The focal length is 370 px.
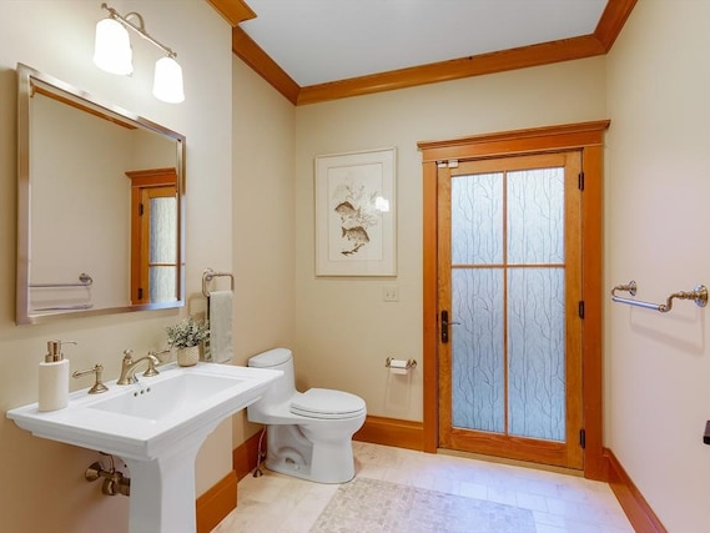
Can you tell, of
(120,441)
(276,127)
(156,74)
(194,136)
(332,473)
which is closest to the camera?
(120,441)

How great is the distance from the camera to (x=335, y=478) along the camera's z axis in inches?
84.9

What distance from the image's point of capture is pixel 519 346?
7.82ft

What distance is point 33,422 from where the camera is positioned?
104cm

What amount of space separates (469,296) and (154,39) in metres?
2.17

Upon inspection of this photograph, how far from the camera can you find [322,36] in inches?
86.7

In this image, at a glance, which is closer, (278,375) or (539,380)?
(278,375)

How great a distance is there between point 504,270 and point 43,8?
2.45m

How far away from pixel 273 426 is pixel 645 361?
6.63ft

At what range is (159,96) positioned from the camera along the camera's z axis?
4.87 ft

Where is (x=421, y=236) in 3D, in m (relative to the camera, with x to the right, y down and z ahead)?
(0.46, -0.21, 2.57)

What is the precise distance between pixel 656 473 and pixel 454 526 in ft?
2.98

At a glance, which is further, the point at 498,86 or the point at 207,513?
the point at 498,86

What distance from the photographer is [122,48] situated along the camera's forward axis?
1.29 metres

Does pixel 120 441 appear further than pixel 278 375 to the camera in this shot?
No

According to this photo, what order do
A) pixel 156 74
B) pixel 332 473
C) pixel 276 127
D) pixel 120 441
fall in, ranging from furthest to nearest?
pixel 276 127, pixel 332 473, pixel 156 74, pixel 120 441

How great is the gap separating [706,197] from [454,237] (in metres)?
1.39

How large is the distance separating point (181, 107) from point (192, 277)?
0.77 metres

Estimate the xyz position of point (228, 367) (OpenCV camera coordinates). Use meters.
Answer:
(-0.54, 0.43, 1.59)

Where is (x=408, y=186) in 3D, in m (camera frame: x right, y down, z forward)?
(0.38, -0.56, 2.60)

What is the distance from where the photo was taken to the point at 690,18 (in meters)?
1.30

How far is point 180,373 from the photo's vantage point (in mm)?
1520

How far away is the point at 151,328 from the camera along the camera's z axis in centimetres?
153
